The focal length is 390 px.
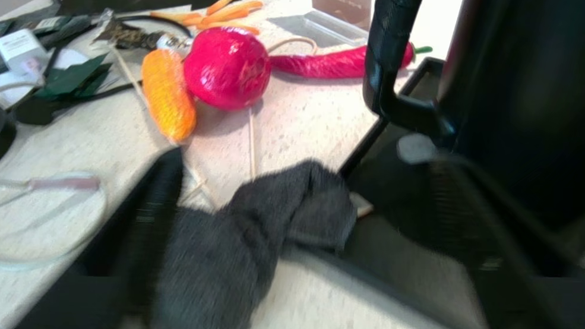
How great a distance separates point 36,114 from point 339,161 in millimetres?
317

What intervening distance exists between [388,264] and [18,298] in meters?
0.267

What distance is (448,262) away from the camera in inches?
10.12

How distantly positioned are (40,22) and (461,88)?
58.8cm

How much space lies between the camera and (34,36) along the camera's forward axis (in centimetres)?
50.8

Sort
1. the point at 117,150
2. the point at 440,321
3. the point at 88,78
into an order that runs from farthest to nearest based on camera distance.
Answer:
the point at 88,78
the point at 117,150
the point at 440,321

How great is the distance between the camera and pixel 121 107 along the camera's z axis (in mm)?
413

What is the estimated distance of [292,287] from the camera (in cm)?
25.8

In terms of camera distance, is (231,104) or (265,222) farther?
(231,104)

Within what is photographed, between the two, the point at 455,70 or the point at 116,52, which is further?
the point at 116,52

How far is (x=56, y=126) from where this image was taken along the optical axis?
0.403 metres

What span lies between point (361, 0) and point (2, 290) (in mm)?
435

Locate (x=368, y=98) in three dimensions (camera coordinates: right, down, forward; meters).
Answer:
(0.049, -0.043, 0.255)

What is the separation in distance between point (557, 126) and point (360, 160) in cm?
13.7

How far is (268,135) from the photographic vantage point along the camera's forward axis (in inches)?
14.25

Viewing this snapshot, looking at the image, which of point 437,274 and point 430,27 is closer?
point 437,274

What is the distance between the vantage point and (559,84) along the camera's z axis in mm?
207

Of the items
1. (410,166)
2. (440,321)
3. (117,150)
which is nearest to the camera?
(440,321)

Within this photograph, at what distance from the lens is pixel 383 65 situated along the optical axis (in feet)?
0.761

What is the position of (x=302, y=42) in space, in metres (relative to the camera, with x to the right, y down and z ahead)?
(0.011, -0.147, 0.471)

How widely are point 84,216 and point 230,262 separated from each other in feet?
0.549

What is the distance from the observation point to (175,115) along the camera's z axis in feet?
1.113

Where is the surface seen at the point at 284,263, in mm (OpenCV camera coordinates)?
(-6, 70, 269)
